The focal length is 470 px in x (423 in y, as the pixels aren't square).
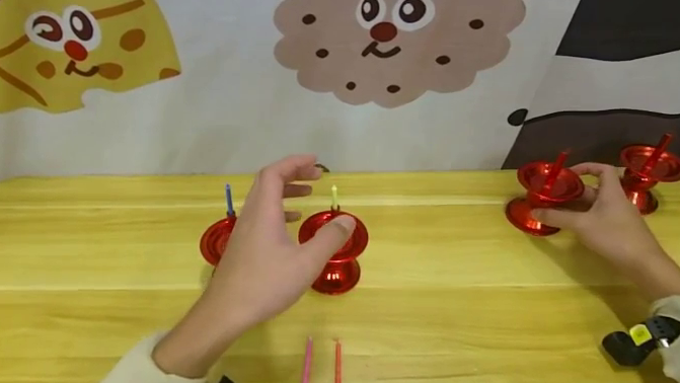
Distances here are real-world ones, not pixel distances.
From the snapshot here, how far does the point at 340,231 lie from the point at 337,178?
1.075ft

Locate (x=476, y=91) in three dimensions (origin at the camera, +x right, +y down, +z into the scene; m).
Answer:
(0.170, -0.138, 0.594)

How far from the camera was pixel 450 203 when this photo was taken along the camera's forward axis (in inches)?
26.19

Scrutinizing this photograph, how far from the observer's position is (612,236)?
52.3cm

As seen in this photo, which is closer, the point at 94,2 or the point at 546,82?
the point at 94,2

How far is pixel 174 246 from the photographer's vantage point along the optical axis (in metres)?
0.574

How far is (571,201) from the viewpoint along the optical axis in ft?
1.973

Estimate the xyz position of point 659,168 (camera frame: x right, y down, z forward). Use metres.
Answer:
(0.404, -0.035, 0.639)

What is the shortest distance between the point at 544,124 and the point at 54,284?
25.40 inches

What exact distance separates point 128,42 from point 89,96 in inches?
4.24

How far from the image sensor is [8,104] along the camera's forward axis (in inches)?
21.21

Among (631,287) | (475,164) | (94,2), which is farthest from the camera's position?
(475,164)

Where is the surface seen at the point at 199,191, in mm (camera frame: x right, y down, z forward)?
(-200, 0, 666)

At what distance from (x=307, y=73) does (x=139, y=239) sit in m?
0.305

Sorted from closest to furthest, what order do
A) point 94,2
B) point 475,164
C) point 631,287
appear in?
1. point 94,2
2. point 631,287
3. point 475,164

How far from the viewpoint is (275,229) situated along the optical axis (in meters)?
0.348

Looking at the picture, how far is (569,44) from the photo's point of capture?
1.795 feet

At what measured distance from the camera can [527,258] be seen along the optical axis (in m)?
0.607

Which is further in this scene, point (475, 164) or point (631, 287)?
point (475, 164)

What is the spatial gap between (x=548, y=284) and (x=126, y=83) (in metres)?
0.553

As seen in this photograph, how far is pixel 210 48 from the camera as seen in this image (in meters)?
0.501

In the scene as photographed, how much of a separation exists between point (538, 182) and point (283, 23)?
1.233 ft
